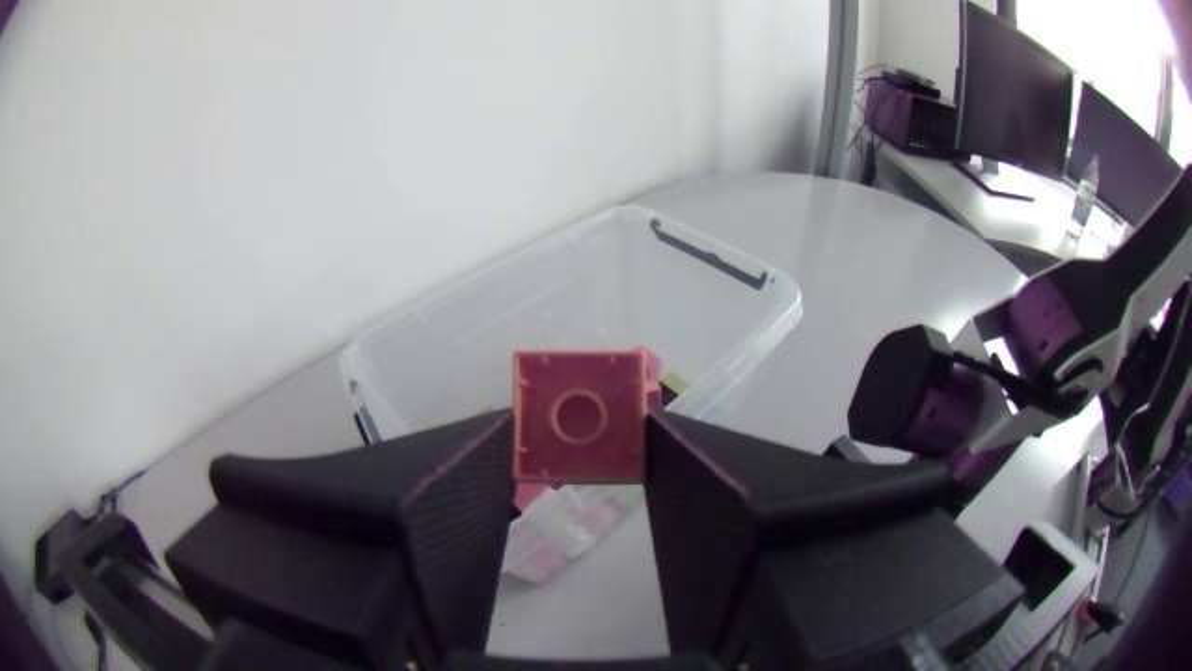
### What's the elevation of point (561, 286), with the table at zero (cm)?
13.4 cm.

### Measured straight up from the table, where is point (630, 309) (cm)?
7.5 cm.

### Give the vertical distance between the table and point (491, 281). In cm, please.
17.0 cm.

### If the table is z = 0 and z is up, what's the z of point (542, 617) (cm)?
0.0 cm.

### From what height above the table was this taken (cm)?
35.1 cm.

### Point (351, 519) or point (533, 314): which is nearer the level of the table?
Point (533, 314).

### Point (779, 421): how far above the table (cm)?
0.0 cm.

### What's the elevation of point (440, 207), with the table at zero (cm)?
12.1 cm.

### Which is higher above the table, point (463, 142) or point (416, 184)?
Point (463, 142).

